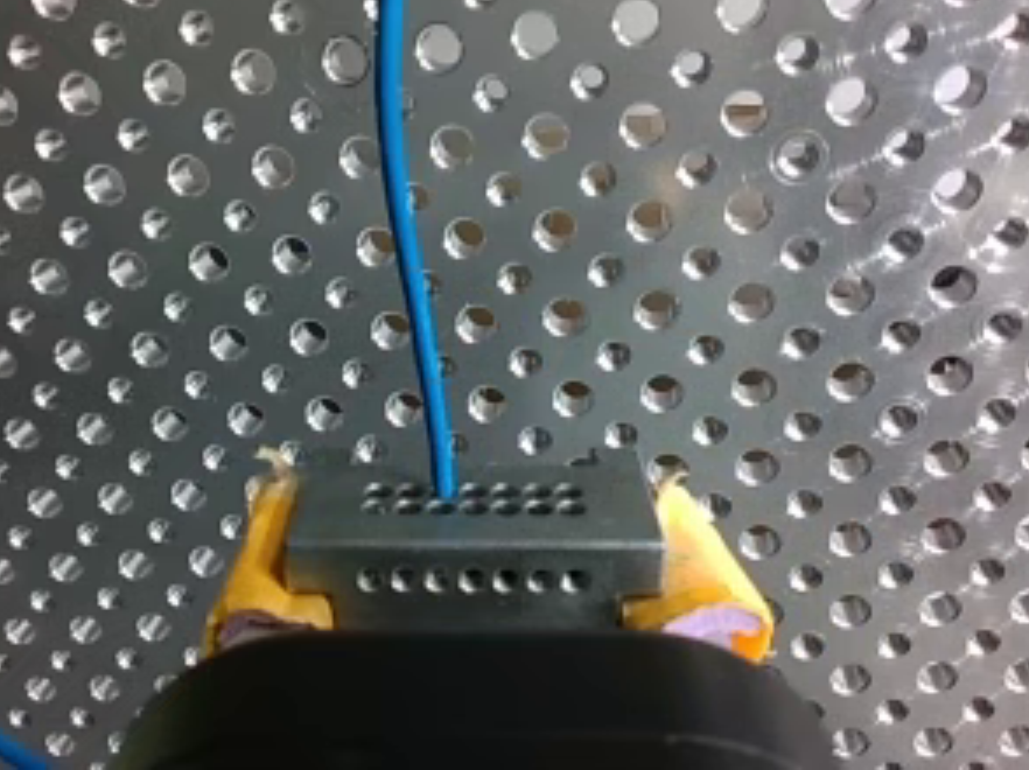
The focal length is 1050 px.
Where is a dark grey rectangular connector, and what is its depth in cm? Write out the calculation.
Location: (526, 554)
Edge pixels: (288, 547), (659, 543)
Apparent span = √((659 − 288)² + (547 − 543)²) = 371 px
Actual span ≈ 4.0 cm
Distance = focal length × actual span / apparent span = 1050 × 4.0 / 371 = 11.3 cm
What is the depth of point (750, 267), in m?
0.224
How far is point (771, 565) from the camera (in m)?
0.252
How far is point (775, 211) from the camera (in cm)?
21.9
